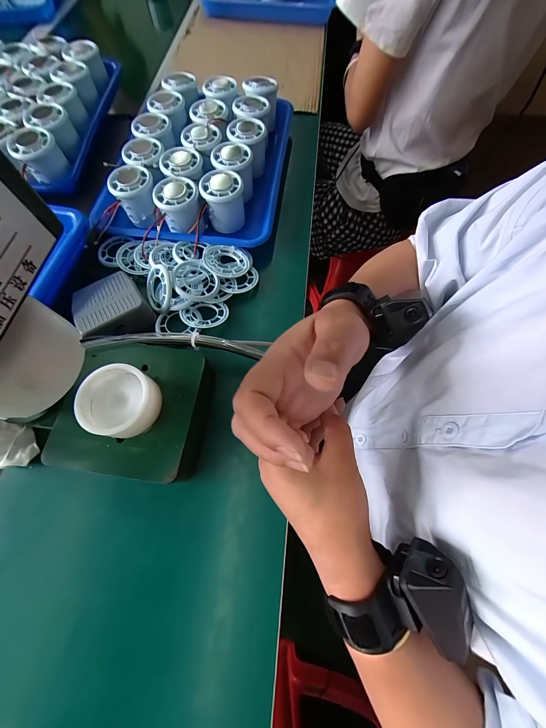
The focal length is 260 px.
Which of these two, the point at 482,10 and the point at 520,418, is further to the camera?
the point at 482,10

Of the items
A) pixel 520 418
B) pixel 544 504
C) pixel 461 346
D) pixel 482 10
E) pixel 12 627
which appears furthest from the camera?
pixel 482 10

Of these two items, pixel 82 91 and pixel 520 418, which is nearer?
pixel 520 418

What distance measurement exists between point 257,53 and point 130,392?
3.073ft

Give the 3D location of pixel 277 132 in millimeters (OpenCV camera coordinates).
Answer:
(9, -438, 497)

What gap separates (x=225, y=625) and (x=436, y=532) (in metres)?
0.192

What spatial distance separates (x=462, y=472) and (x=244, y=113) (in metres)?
0.518

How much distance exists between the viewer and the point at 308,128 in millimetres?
506

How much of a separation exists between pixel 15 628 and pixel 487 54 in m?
0.934

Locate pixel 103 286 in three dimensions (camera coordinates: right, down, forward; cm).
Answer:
(-20.5, -9.4, 31.8)

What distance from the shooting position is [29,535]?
0.816 feet

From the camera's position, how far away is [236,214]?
1.195 feet

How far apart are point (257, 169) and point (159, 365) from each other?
0.353 meters

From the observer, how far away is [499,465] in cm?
16.1

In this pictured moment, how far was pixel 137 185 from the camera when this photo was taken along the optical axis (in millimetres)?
335

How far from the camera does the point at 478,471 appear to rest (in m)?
0.165

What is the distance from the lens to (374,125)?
54.4cm

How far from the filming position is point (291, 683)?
2.268ft

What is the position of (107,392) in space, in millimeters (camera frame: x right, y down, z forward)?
(-149, 25, 235)

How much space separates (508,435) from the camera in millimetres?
170

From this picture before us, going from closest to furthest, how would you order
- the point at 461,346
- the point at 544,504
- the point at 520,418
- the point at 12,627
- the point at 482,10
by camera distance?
the point at 544,504, the point at 520,418, the point at 461,346, the point at 12,627, the point at 482,10

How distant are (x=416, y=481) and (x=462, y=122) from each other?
68.3cm
